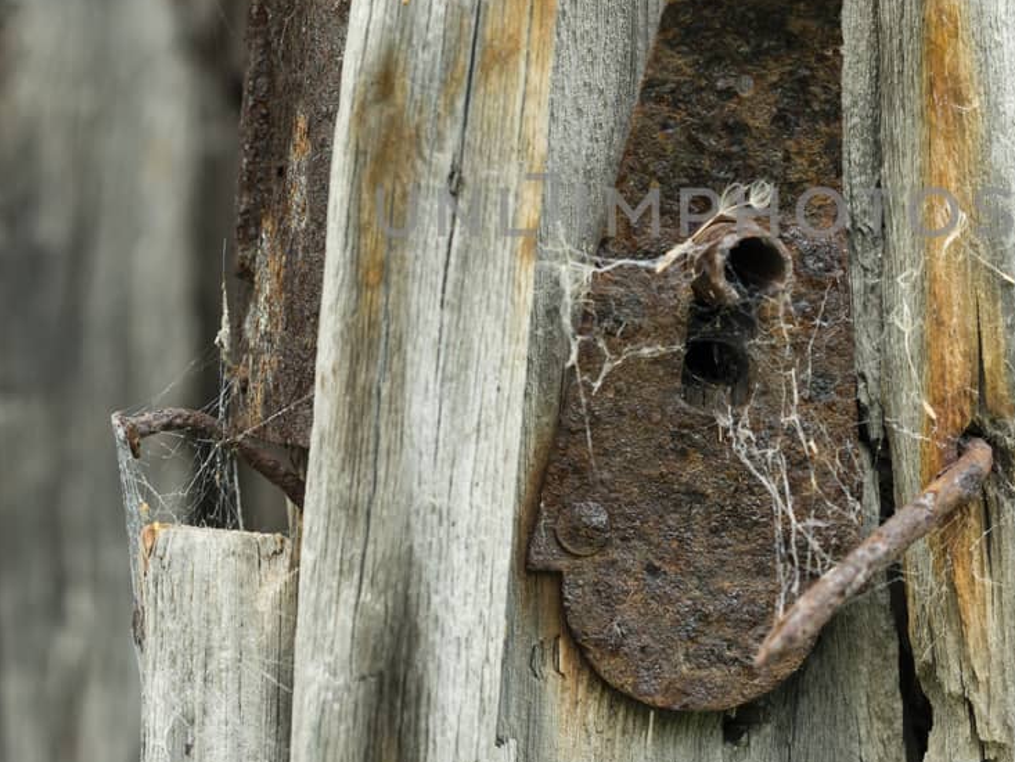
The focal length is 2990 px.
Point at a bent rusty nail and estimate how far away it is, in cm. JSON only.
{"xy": [878, 552], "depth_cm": 53.2}
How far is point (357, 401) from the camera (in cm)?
51.5
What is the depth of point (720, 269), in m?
0.54
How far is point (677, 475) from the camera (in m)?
0.55
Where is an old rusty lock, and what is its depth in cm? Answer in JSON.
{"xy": [734, 171], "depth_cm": 54.6}
